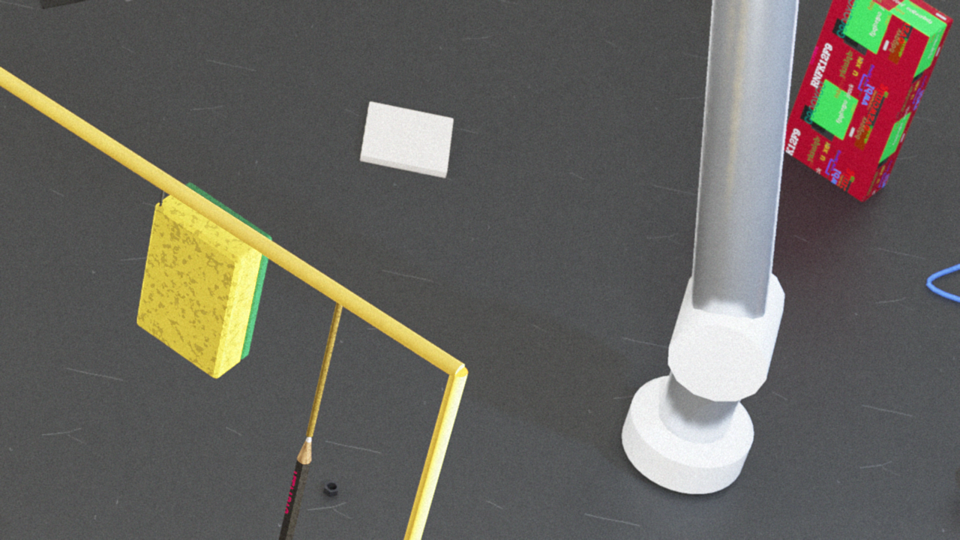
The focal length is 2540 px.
Query: Is the sponge near (201, 286) less than 2.9 m away from where the picture was taken? Return JSON.
Result: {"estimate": true}
Query: Please tell me whether the box near (864, 89) or the nut near (332, 485) is farther from the camera. Return JSON.
Result: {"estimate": "box"}
Query: Say the depth of the tile near (406, 139). [m] Return JSON.
Result: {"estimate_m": 1.99}
Query: Tell me which of pixel (438, 471) and pixel (880, 371) sits nearer to the lens. Return JSON.
Result: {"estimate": "pixel (438, 471)"}
Query: Tell me the distance from the camera to pixel (680, 469). [m] Return JSON.
Result: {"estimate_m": 1.75}
Query: Estimate the camera's range to pixel (715, 351). [m] Return JSON.
Result: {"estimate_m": 1.69}
